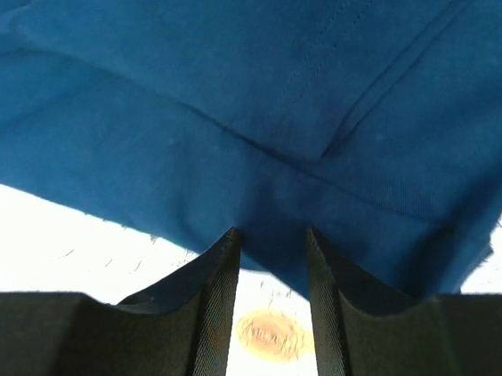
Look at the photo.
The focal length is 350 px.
The lateral correction needed for the navy cloth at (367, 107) is to the right.
Ignoring sideways offset, the navy cloth is ahead of the fingertips along the gripper's axis by 0.024 m.
